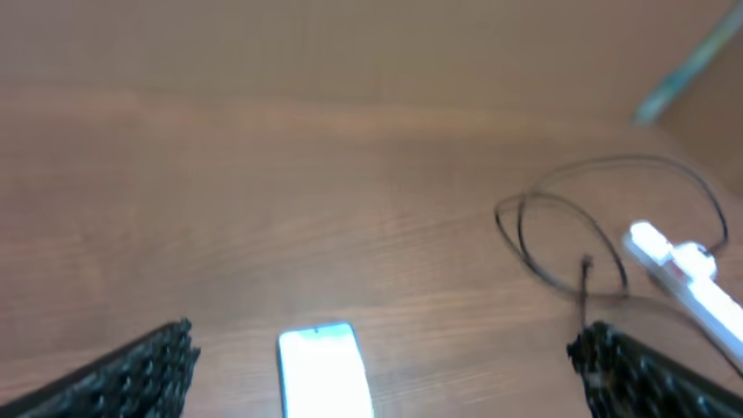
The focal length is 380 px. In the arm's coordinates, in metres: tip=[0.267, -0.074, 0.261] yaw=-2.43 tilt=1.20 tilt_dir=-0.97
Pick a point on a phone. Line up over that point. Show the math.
Phone: at (320, 364)
Where the gripper would land: below the image
Gap right in the image: about 0.026 m
Gap up in the image: about 0.088 m
Image right, in the arm's axes = (cos(yaw), sin(yaw)) = (cos(-2.43), sin(-2.43)) = (-0.757, -0.653)
Image up, in the arm's axes = (-sin(yaw), cos(yaw)) = (0.653, -0.757)
Move = gap right * image right + gap up * image up = 0.026 * (-0.757, -0.653) + 0.088 * (0.653, -0.757) = (0.038, -0.084) m
New position = tip + move = (0.267, -0.074) + (0.038, -0.084) = (0.305, -0.158) m
Length of the move = sqrt(0.038^2 + (-0.084)^2) = 0.092 m
Lined up before moving (within 0.02 m)? 0.092 >= 0.02, so no
